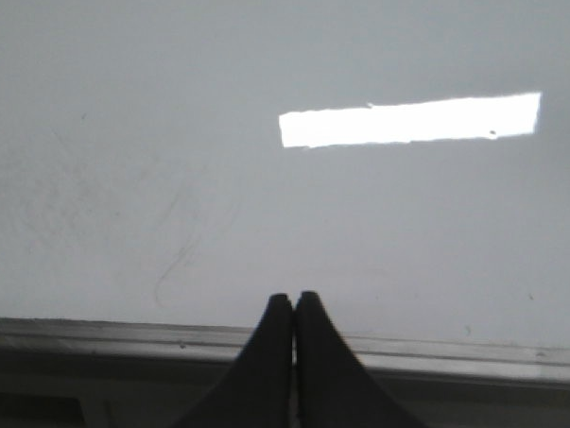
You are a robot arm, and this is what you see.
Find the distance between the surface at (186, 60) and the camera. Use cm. ~33.5 cm.
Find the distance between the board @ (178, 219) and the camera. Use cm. ~30.3 cm.
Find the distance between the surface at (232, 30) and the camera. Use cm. ~33.3 cm.
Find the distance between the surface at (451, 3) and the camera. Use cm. ~30.1 cm.
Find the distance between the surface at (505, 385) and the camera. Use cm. ~23.9 cm.
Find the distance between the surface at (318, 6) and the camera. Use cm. ~32.1 cm.
